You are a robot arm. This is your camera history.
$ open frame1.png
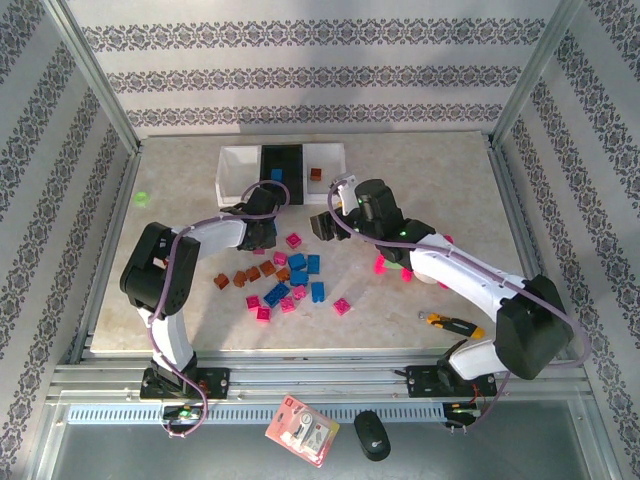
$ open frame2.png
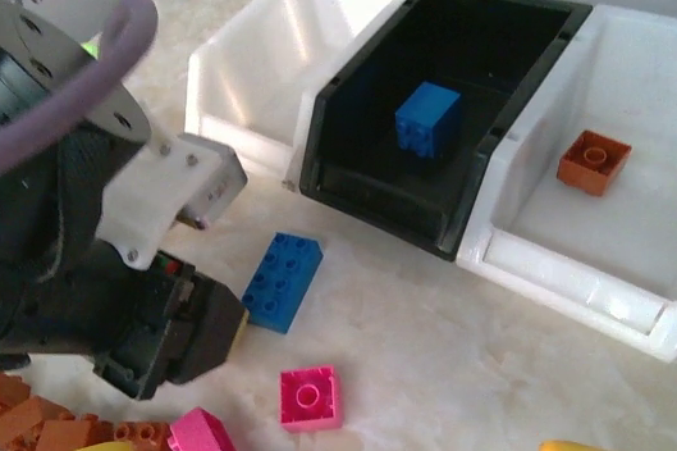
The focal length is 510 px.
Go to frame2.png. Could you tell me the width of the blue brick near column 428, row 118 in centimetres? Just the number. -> 4.1
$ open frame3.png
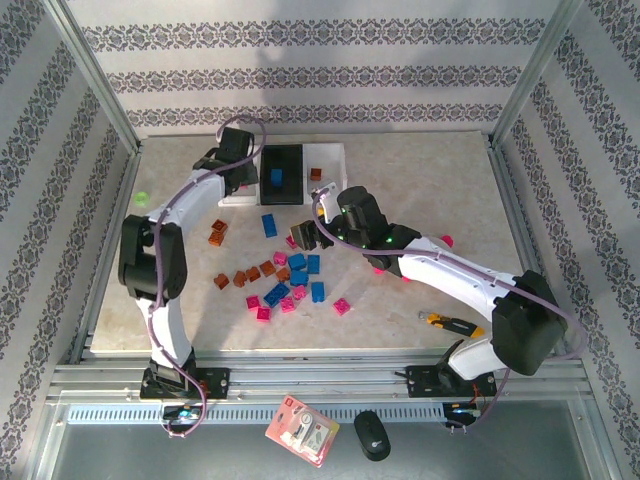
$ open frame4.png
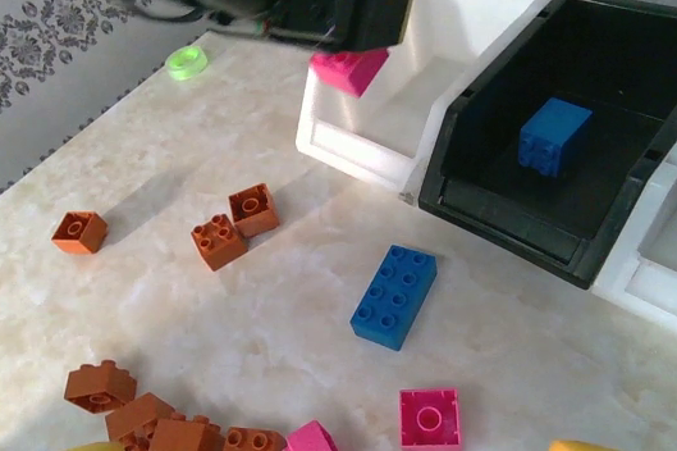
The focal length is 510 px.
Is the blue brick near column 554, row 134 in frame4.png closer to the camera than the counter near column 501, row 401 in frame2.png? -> no
